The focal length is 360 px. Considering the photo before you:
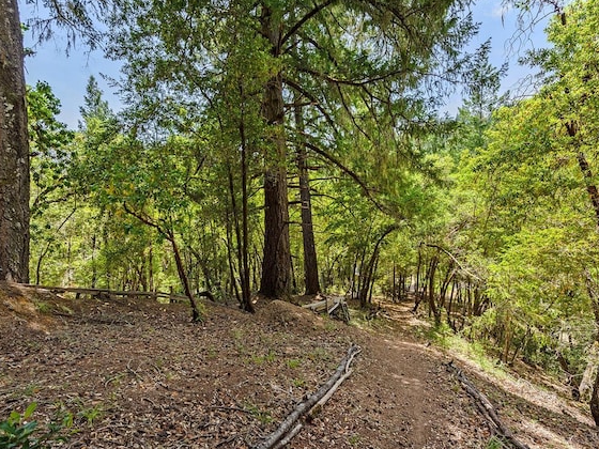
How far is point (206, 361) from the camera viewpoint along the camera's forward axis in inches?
152

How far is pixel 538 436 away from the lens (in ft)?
16.1

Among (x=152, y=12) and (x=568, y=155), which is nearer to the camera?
(x=152, y=12)

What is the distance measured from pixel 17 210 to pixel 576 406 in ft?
40.0

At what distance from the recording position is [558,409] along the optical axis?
25.4 ft

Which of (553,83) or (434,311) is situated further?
(434,311)

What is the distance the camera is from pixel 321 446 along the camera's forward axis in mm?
3028

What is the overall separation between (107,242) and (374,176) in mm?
8457

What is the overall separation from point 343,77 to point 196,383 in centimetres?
614

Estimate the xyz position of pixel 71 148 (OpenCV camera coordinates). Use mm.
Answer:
(-5472, -1833, 8331)

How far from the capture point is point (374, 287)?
2334cm

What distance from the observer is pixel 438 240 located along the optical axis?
38.1 ft

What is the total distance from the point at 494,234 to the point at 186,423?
10.3 metres

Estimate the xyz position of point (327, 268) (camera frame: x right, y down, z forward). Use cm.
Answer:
(168, 266, 2144)

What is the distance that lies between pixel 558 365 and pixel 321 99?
46.9 ft

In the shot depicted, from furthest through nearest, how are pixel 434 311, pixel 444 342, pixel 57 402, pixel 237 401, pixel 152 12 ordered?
1. pixel 434 311
2. pixel 444 342
3. pixel 152 12
4. pixel 237 401
5. pixel 57 402

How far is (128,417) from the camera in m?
2.51

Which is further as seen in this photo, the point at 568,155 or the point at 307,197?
the point at 307,197

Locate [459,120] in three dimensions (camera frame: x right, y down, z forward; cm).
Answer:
(322, -211, 732)

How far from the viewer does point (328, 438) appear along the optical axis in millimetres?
3177

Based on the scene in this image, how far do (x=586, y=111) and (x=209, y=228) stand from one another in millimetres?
9984

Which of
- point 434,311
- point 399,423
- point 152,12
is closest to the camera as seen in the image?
point 399,423

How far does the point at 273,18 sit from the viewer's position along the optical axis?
5982mm
